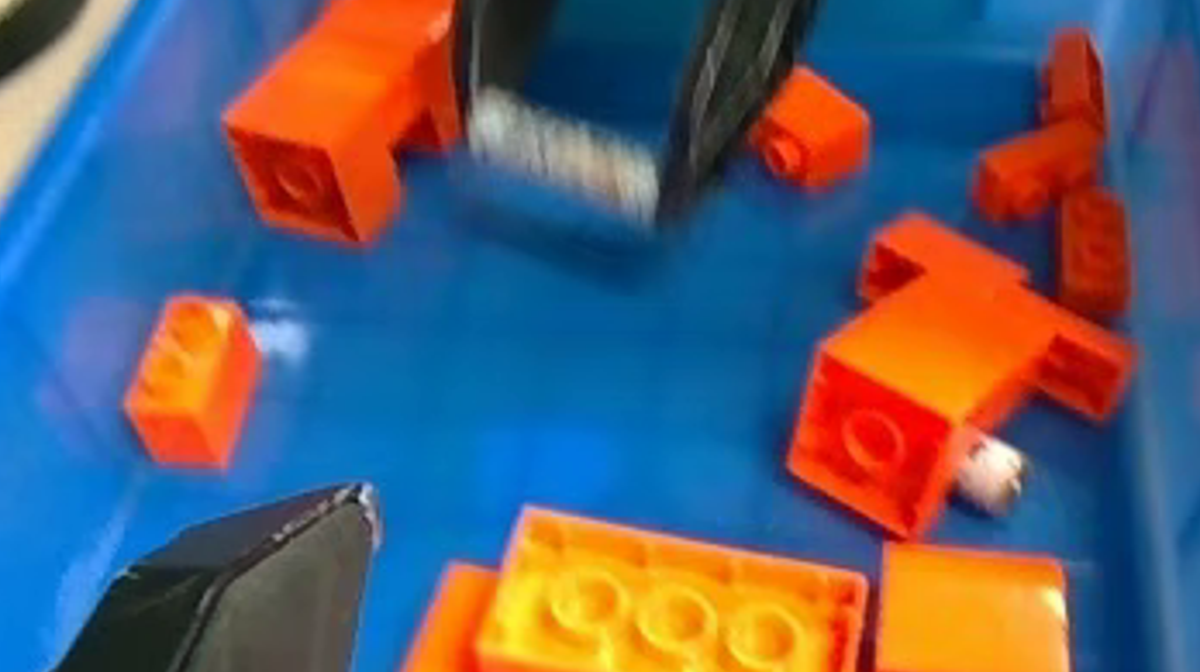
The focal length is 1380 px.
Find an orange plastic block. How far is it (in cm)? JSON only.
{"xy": [622, 618], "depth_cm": 22.1}
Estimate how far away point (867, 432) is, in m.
0.248
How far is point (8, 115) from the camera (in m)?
0.347
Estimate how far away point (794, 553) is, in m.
0.256
